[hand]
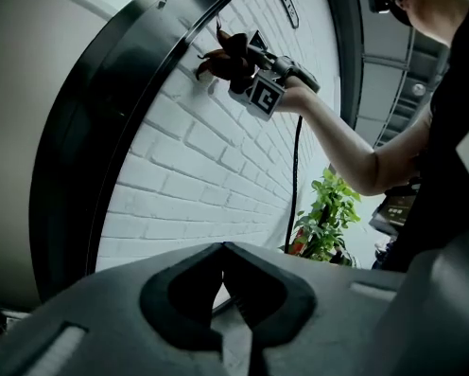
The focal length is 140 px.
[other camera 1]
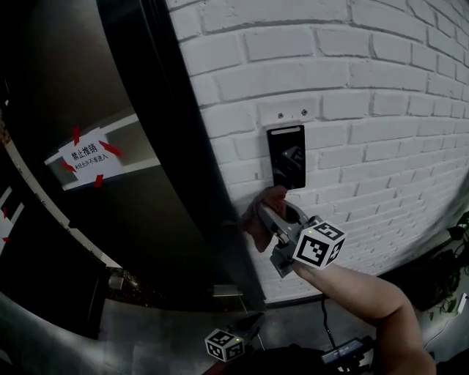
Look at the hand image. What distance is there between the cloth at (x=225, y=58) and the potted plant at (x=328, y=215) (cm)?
149.4 centimeters.
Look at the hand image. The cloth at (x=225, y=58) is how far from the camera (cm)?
21.5 centimeters.
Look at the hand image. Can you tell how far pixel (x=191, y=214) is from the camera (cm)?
39.6 centimeters.
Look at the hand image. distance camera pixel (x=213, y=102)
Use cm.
30.6 centimeters.
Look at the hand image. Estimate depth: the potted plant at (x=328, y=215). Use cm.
126.2 centimeters.
